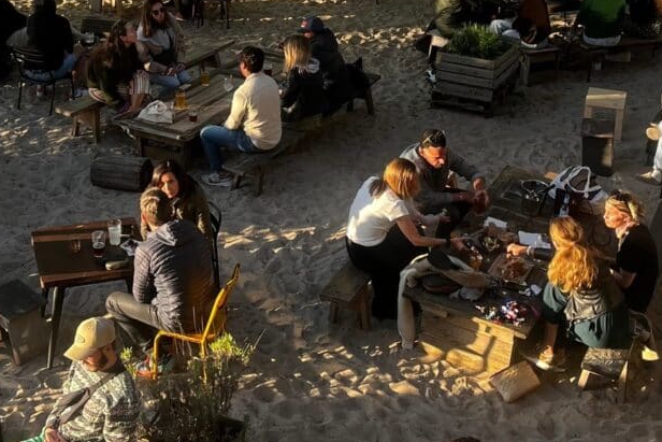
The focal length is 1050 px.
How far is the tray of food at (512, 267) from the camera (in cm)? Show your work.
Edges: (488, 269), (531, 269)
Physical size ≈ 28.1 cm
Size in the image = 531 - 488 = 43 px
Distance from the camera = focal length × physical size / size in the image = 1050 × 28.1 / 43 = 686.2 cm
